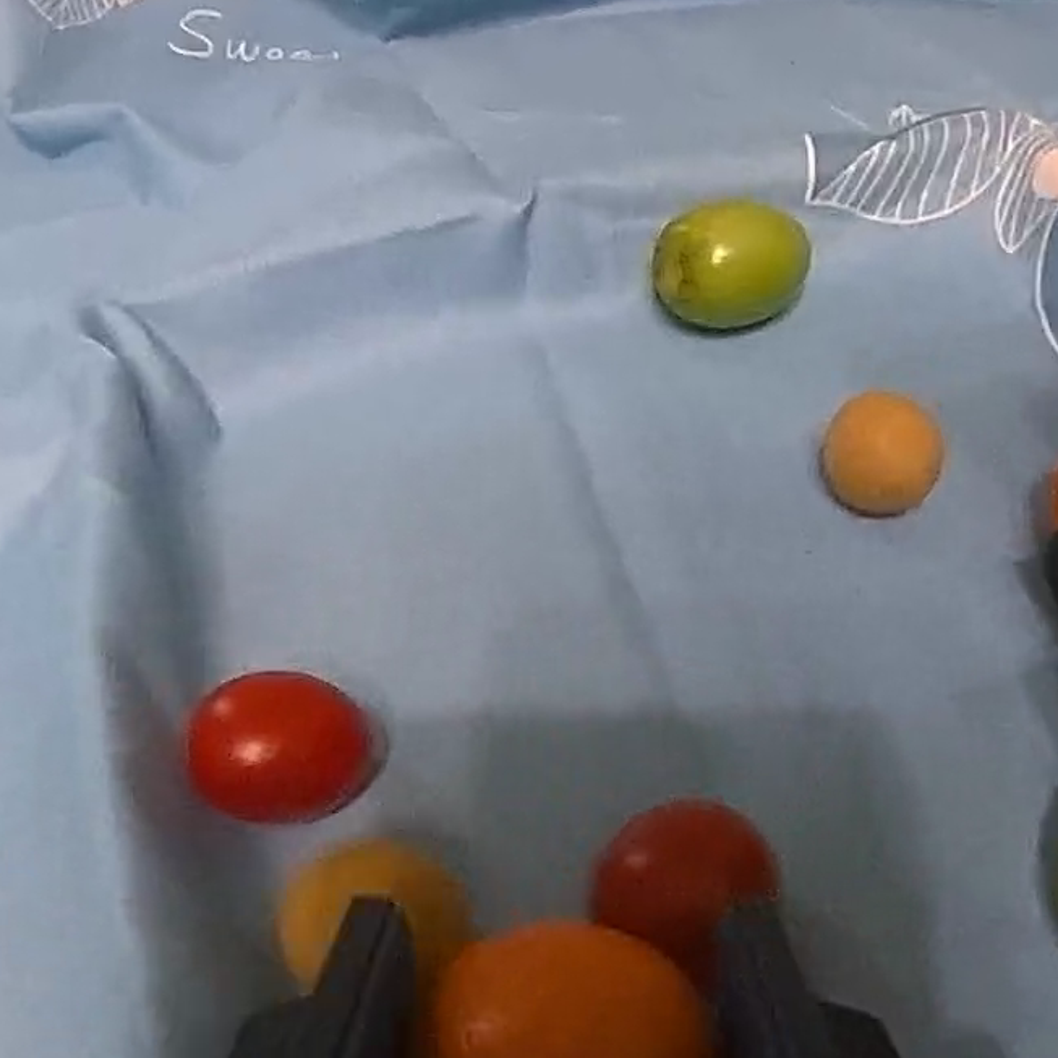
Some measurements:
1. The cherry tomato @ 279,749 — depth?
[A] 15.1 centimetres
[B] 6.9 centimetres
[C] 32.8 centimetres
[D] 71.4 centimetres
[A] 15.1 centimetres
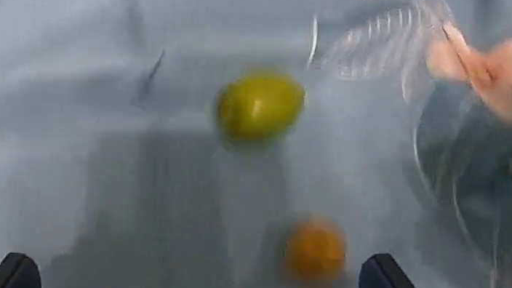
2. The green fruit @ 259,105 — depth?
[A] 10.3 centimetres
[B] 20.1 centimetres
[B] 20.1 centimetres
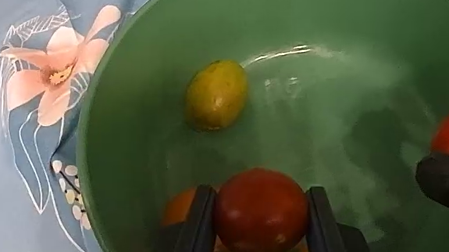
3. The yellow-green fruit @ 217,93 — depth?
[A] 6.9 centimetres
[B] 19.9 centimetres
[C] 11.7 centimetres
[B] 19.9 centimetres
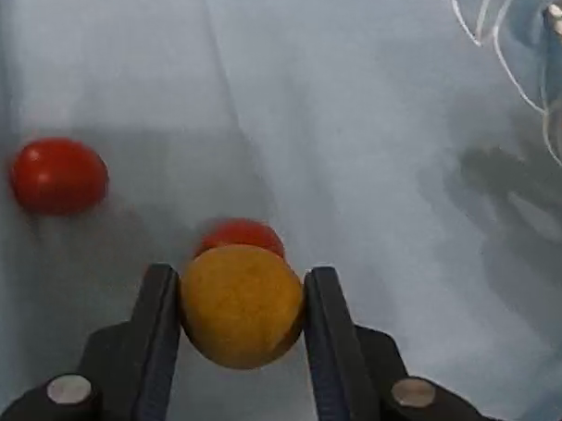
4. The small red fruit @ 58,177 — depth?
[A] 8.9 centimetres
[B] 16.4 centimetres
[B] 16.4 centimetres
